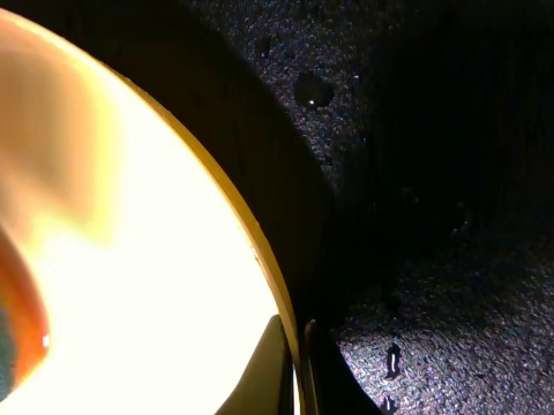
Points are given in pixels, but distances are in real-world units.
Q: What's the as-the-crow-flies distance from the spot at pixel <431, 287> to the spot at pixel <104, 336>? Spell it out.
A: ten centimetres
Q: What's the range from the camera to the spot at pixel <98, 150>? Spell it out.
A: ten centimetres
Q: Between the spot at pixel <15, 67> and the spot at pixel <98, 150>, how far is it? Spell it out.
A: three centimetres
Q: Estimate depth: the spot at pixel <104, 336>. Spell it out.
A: twelve centimetres
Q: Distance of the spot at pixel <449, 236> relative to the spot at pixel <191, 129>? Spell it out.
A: seven centimetres
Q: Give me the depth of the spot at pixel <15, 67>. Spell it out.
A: ten centimetres
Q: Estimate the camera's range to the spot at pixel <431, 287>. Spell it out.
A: nine centimetres
